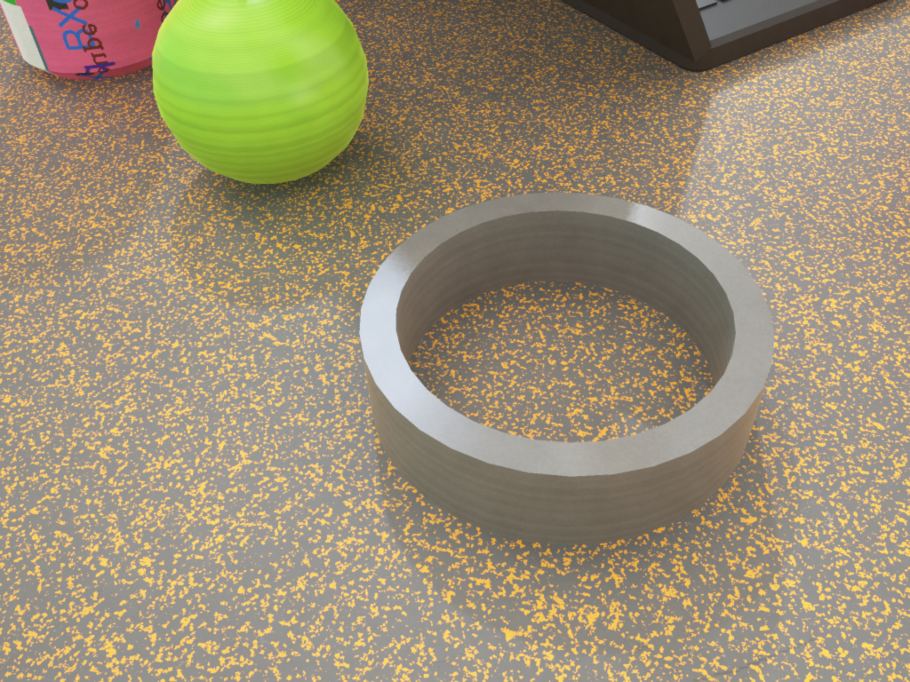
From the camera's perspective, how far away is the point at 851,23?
13.58 inches

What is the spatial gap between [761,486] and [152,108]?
247 mm

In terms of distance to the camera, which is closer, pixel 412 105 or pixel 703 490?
pixel 703 490

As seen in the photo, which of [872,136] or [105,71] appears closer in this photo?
[872,136]

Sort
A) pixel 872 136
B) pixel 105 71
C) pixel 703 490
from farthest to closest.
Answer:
pixel 105 71, pixel 872 136, pixel 703 490

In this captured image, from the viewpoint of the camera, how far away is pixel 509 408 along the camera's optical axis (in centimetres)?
21.0

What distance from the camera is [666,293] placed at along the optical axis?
227 mm

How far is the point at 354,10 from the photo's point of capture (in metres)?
0.37

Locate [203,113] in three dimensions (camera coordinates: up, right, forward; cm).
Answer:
(6.4, -7.0, 24.4)

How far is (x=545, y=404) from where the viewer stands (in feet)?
0.69

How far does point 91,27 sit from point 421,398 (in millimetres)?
222

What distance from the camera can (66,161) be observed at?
29.6 centimetres

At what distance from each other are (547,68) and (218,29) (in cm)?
13.5

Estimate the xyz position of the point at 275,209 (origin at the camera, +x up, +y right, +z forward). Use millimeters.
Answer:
(41, -56, 272)

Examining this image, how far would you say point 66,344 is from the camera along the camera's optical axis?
23.2cm

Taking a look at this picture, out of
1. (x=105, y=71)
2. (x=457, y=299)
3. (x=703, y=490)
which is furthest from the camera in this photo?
(x=105, y=71)

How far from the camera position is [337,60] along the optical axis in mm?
250

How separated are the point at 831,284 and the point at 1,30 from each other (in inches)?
13.47

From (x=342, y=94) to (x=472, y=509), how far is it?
5.22 inches

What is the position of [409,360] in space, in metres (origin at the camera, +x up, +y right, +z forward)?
(-0.005, -0.012, 0.223)

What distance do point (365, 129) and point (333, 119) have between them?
4.9cm

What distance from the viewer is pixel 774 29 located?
327mm

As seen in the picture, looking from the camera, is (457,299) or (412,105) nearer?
(457,299)
